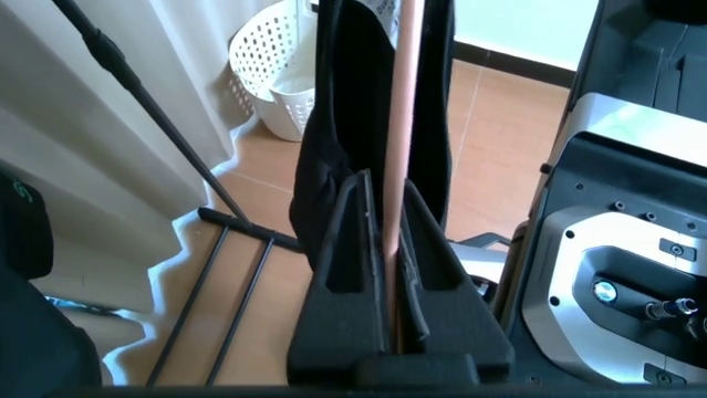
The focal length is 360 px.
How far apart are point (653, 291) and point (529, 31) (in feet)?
4.171

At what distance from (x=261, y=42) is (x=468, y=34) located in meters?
0.796

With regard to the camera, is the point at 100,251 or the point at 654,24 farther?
the point at 100,251

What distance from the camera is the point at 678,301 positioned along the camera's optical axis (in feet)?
0.915

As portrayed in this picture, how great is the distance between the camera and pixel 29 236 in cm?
52.0

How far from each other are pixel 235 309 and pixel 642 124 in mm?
1105

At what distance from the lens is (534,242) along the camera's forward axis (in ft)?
1.076

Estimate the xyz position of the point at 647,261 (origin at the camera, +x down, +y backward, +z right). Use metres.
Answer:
(0.053, -0.302, 0.248)

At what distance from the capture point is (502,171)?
1304 millimetres

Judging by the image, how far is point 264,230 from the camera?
1.204 meters

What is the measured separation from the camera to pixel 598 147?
0.350m

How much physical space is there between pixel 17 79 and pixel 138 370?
87.9cm

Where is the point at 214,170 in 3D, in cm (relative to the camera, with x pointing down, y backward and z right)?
(-10.3, -129.3, -50.3)

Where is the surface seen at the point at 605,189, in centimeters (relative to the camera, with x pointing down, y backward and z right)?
(-0.9, -34.9, 24.5)

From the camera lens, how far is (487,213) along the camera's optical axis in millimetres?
1241

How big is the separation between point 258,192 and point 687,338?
1.183 m

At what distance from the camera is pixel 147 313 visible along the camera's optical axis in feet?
3.641

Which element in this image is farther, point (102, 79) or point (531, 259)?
point (102, 79)

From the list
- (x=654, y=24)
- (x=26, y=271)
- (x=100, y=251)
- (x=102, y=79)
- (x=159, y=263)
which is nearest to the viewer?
(x=654, y=24)

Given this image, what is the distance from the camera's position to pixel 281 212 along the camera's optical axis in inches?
49.49

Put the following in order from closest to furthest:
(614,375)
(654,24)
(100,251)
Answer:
(614,375) → (654,24) → (100,251)

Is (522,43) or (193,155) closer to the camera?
(193,155)

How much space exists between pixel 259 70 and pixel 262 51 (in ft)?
0.217
